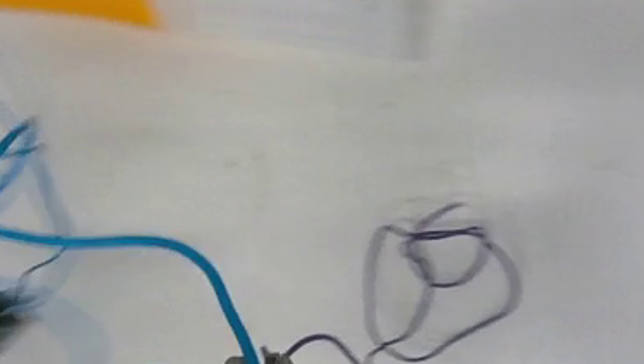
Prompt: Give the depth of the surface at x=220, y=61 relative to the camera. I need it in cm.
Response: 38.6 cm

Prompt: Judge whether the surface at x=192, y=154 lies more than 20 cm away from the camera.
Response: Yep

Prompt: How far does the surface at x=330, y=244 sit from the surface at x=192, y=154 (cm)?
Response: 8.9 cm

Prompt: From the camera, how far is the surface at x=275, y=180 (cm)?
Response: 37.9 cm

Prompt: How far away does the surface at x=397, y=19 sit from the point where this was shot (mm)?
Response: 310 mm

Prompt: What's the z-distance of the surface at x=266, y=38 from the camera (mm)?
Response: 376 mm

